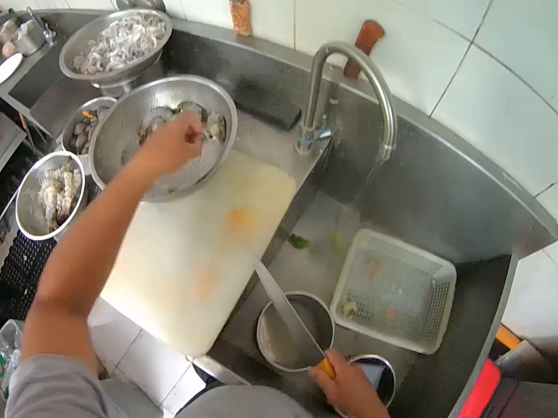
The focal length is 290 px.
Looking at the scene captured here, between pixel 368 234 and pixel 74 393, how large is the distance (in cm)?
80.6

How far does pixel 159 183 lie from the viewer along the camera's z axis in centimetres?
51.9

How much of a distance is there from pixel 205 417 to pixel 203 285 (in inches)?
9.77

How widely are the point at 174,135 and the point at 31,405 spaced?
354 mm

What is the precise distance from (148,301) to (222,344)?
367 millimetres

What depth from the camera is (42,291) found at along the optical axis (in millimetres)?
231

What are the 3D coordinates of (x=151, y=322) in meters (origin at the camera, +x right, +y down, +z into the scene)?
(-0.227, 0.209, 0.469)

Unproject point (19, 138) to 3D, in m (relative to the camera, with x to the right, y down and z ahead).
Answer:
(-1.365, -0.421, 1.080)

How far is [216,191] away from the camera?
574mm

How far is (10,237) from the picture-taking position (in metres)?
1.31

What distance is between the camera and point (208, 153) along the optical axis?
0.56 metres

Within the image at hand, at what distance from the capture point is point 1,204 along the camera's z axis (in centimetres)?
122.6

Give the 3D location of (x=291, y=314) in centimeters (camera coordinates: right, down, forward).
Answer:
(2.3, 16.9, 45.1)

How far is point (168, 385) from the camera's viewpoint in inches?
45.07

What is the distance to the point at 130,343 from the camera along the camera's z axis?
44.93 inches

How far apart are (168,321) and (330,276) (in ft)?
1.52

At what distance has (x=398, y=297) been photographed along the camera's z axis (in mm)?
770
